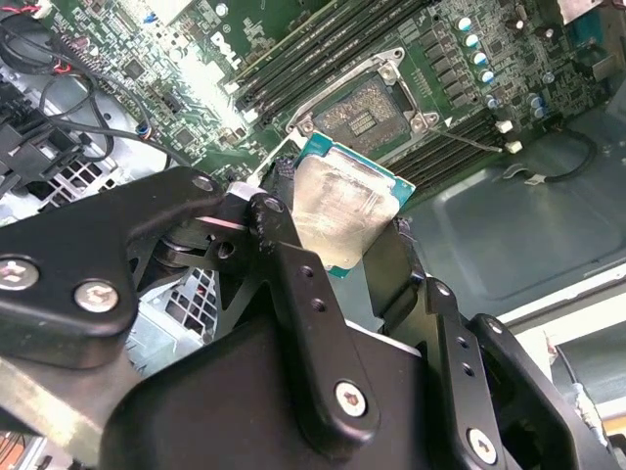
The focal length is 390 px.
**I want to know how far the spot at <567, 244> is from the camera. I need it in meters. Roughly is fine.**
around 0.23 m

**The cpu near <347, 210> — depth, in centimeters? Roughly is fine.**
around 15 cm

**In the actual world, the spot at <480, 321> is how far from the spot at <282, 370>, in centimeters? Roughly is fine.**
around 7 cm

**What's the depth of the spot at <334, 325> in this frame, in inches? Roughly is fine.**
around 3 in

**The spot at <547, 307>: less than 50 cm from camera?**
yes

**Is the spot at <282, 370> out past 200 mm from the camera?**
no

